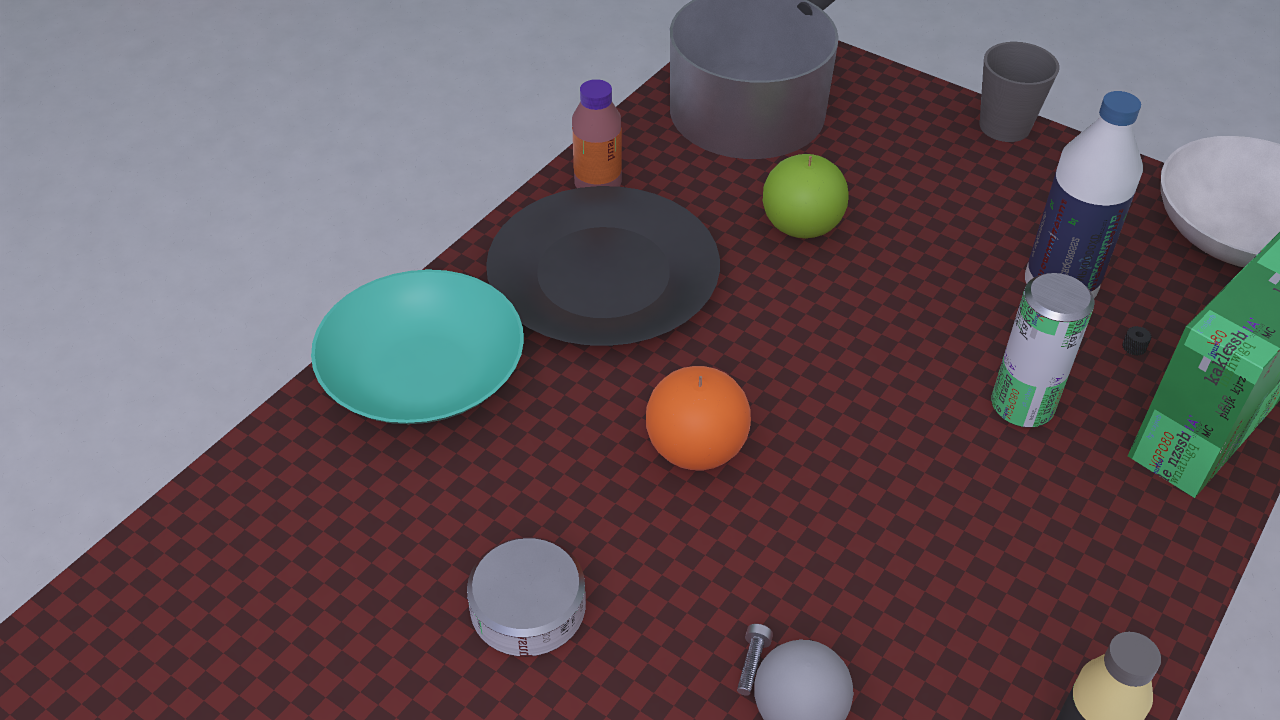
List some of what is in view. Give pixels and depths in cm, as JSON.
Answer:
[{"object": "can", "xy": [1041, 349], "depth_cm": 101.5}, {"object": "bottle", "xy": [1090, 196], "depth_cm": 109.3}]

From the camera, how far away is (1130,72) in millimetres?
2816

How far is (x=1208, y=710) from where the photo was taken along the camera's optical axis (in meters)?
1.79

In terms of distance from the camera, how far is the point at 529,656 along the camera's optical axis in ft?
3.06

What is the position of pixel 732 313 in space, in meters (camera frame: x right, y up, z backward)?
(0.083, 0.042, -1.176)

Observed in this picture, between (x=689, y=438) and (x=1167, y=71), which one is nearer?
(x=689, y=438)

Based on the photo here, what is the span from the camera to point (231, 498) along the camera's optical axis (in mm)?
1031

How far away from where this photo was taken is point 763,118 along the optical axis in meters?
1.29

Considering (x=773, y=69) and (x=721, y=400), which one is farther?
(x=773, y=69)

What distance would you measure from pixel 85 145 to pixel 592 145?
1.76 metres

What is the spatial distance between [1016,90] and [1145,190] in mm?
163

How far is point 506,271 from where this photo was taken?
1.19 meters

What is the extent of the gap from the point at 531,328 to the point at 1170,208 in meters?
0.60

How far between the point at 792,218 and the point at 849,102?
0.25 m

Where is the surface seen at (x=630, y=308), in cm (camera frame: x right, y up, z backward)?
(-0.9, 4.6, -117.3)

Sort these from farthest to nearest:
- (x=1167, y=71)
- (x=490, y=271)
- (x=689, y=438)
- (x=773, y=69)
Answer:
(x=1167, y=71)
(x=773, y=69)
(x=490, y=271)
(x=689, y=438)

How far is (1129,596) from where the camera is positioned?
3.201 feet

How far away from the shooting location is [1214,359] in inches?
37.47
